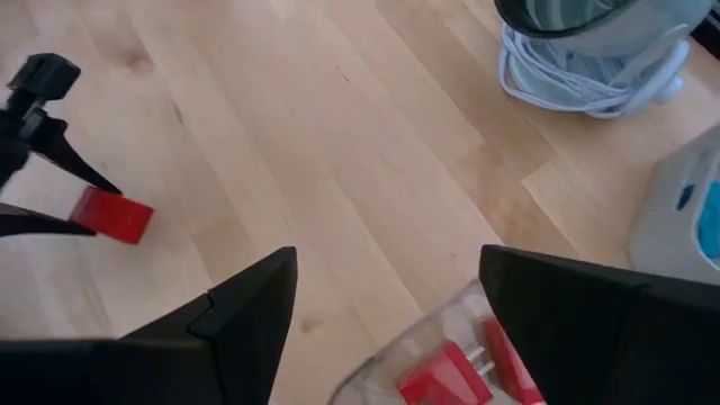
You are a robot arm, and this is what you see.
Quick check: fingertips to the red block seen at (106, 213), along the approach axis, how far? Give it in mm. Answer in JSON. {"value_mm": 195}
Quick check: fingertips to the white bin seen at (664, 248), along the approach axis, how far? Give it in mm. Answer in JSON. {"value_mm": 144}
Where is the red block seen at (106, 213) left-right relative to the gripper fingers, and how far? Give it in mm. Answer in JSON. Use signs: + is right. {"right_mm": -230}
